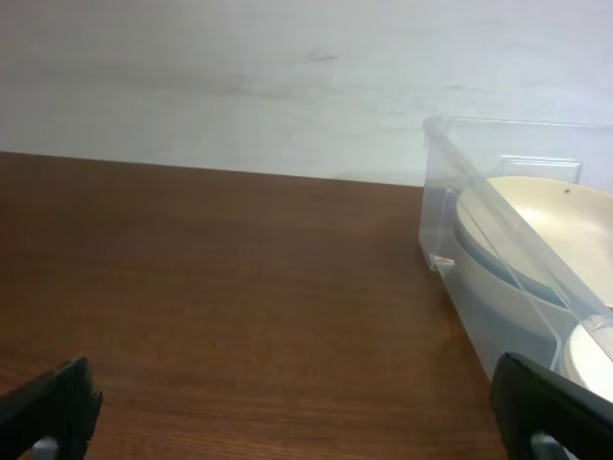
camera to point (x=580, y=226) distance pls
Roughly 43.3 centimetres from the viewpoint.
camera to point (x=118, y=437) distance pls
Roughly 25.7 centimetres from the viewpoint.
camera to point (x=307, y=353) distance pls
Roughly 32.7 centimetres from the viewpoint.
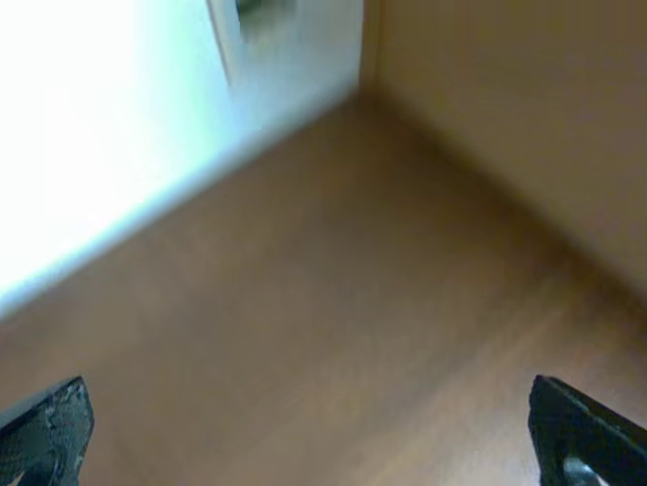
camera to point (x=553, y=72) distance pls
Roughly 46.5 centimetres from the viewpoint.
camera to point (x=511, y=340) distance pls
Roughly 50.6 centimetres from the viewpoint.
camera to point (x=42, y=168) distance pls
Roughly 44.0 centimetres from the viewpoint.
